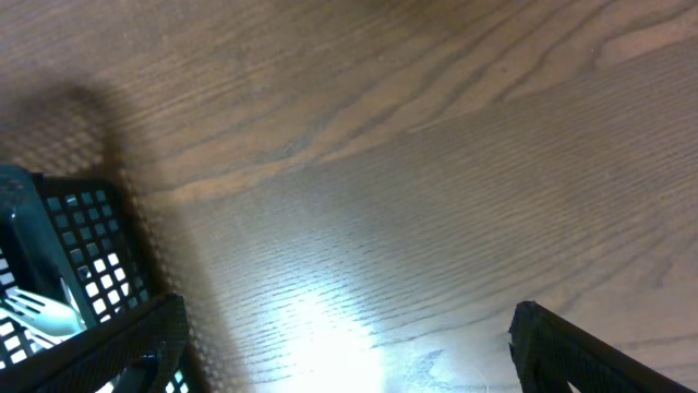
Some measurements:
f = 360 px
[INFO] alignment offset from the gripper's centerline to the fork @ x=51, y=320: Left 24.0 centimetres; down 14.0 centimetres.
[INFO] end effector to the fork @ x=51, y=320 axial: 14.3 centimetres.
